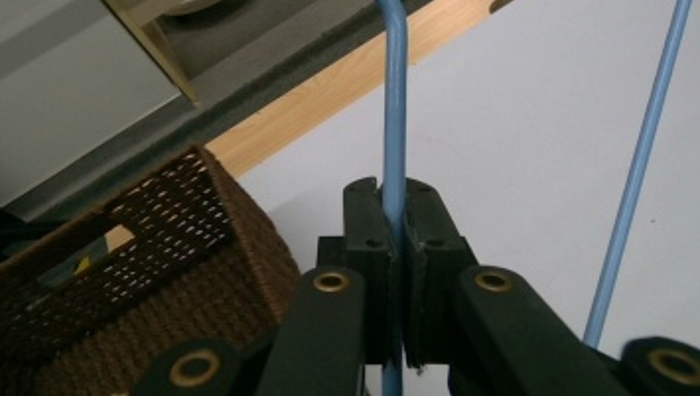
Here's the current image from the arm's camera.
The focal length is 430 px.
Prompt: I'd like the distance from the camera to the basket seen at [160, 257]. In mm, please.
Response: 385 mm

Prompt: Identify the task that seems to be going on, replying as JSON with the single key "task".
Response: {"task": "gripping and moving a thin blue object"}

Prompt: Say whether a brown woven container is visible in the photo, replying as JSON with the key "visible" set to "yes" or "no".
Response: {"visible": "yes"}

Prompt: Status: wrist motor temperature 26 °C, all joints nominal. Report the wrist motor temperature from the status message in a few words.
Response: 26 °C

Prompt: Distance of the spot at pixel [269, 0] from the lens? In mm, please.
Response: 1706 mm

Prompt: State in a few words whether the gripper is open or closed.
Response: Closed on a blue rod

